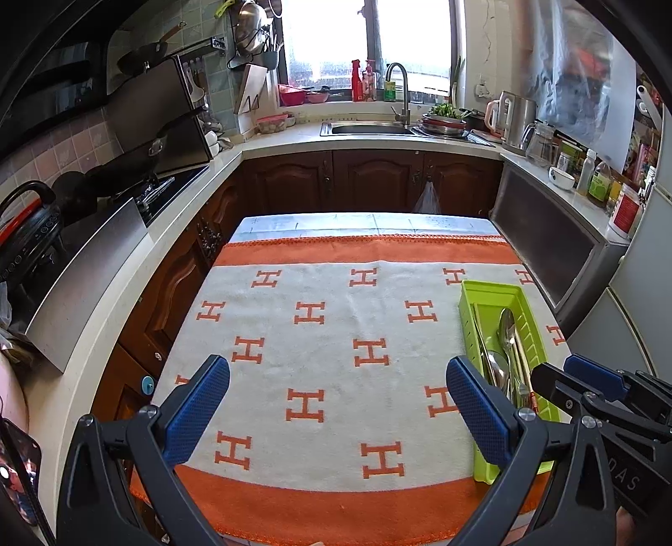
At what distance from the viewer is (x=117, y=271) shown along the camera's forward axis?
0.355 m

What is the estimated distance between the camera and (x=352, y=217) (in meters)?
0.612

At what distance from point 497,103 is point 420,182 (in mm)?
652

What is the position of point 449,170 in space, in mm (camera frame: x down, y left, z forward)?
(-478, -479, 928)

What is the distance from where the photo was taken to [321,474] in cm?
22.9

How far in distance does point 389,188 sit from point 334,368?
0.865 meters

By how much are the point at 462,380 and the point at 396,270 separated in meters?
0.379

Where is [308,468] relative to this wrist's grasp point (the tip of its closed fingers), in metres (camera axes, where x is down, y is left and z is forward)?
(0.169, 0.029, 0.105)

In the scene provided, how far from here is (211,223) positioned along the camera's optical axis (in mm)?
684

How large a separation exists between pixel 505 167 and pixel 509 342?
36.09 inches

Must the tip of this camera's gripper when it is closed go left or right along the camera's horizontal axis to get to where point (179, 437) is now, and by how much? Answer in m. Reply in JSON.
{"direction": "left", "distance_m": 0.052}

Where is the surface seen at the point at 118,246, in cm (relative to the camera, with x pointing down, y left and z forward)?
(-7.2, 40.7, 35.7)

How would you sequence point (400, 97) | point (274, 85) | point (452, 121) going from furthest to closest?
point (400, 97)
point (274, 85)
point (452, 121)

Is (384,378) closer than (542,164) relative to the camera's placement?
Yes

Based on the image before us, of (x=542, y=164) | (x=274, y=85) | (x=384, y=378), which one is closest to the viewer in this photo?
(x=384, y=378)

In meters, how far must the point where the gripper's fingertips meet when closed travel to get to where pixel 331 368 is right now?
0.214

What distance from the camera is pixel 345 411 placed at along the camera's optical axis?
0.286 m

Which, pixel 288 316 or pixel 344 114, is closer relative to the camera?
pixel 288 316

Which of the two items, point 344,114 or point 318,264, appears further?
point 344,114

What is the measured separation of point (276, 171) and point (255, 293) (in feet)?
2.231

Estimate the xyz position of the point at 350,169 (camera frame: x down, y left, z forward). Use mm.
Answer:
(-452, -61, 936)

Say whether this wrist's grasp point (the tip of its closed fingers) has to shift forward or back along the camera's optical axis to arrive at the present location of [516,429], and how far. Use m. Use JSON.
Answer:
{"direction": "back", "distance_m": 0.072}

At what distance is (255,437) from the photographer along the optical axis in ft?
0.859

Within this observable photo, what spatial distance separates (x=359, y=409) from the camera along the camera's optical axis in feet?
0.943

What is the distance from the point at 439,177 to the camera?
37.52 inches

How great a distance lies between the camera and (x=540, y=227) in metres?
0.688

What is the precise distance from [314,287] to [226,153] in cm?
79.2
